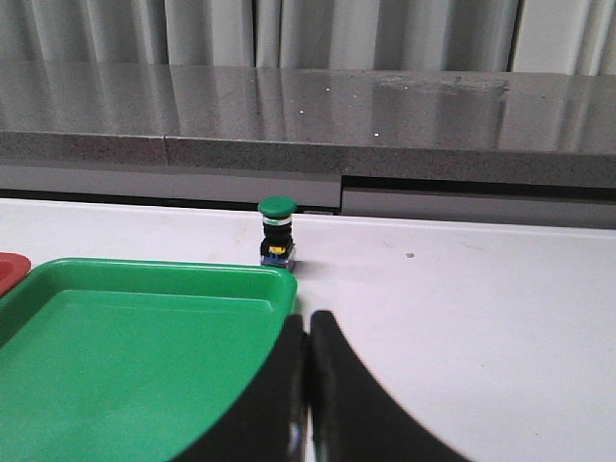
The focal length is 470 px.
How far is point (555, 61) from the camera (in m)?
1.044
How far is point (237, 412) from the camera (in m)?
0.074
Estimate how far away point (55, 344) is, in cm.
38.8
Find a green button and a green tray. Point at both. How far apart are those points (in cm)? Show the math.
Green button: pixel (279, 206), depth ≈ 45.5 cm
Green tray: pixel (127, 355), depth ≈ 37.6 cm
Offset across the image ≈ 16.7 cm
Depth offset = 45.5 - 37.6 = 7.9 cm
Total distance = √(offset across the image² + depth offset²) = √(16.7² + 7.9²) = 18.5 cm
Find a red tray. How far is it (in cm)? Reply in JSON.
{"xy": [13, 264], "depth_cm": 44.0}
